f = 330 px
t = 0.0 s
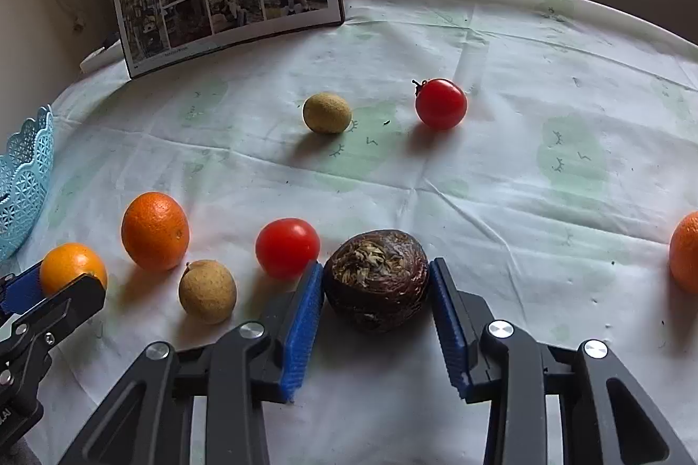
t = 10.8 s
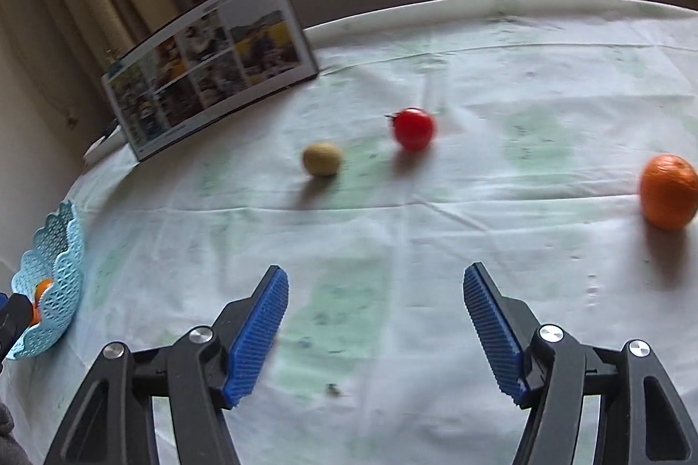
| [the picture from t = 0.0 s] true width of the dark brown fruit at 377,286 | 3.7 cm |
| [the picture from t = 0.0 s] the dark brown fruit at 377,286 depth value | 10.5 cm |
